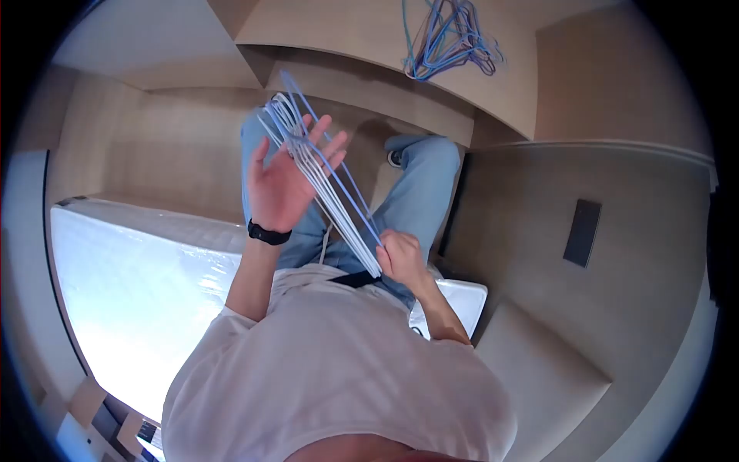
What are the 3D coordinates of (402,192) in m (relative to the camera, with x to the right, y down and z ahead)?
(0.092, -0.122, 0.529)

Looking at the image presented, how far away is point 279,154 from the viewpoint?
281mm

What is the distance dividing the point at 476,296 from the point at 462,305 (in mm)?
55

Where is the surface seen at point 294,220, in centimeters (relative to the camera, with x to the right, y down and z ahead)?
(-9.2, -3.4, 31.3)

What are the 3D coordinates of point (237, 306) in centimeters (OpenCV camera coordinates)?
(-19.2, 9.2, 31.8)

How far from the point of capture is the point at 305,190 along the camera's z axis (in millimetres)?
312

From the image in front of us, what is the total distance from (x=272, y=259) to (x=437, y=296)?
1.028 feet

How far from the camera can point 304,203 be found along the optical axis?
0.315 meters

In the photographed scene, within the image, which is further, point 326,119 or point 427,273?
point 427,273

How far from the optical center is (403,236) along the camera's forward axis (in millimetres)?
387

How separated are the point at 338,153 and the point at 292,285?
287 mm

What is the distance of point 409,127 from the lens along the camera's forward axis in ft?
3.023

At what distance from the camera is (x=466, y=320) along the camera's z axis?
27.54 inches

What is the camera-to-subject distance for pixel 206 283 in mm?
516

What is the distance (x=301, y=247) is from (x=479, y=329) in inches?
24.80

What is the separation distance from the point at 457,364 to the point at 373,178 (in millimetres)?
840

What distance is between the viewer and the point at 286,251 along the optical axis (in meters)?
0.494

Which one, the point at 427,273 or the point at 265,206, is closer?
the point at 265,206

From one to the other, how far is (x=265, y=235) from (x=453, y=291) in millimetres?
573

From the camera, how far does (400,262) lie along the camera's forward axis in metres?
0.382
